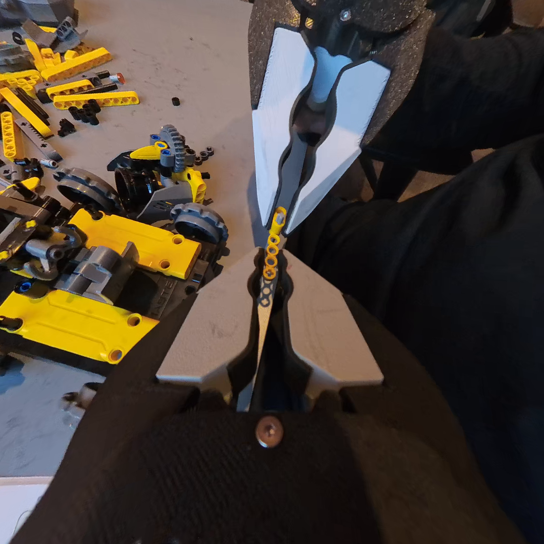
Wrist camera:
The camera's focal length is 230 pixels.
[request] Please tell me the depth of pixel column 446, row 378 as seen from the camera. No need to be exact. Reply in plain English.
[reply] The estimated depth of pixel column 446, row 378 from the camera is 12 cm.
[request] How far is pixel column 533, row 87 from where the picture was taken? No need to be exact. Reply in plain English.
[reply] The depth of pixel column 533, row 87 is 21 cm.
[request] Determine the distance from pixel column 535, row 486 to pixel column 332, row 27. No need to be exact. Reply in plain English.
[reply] The 3D distance between pixel column 535, row 486 and pixel column 332, row 27 comes to 23 cm.
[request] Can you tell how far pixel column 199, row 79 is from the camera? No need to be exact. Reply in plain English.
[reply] Pixel column 199, row 79 sits 25 cm from the camera.
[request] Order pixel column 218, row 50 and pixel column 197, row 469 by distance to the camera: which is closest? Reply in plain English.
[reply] Weighing pixel column 218, row 50 against pixel column 197, row 469 for camera distance, the nearer is pixel column 197, row 469.
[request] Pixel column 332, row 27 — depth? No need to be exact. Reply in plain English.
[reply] Pixel column 332, row 27 is at a depth of 12 cm.
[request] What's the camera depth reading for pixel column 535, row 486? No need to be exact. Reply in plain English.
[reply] The range from the camera to pixel column 535, row 486 is 9 cm.
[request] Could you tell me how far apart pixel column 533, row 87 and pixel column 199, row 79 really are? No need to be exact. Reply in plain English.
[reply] The segment joining pixel column 533, row 87 and pixel column 199, row 79 has a length of 33 cm.
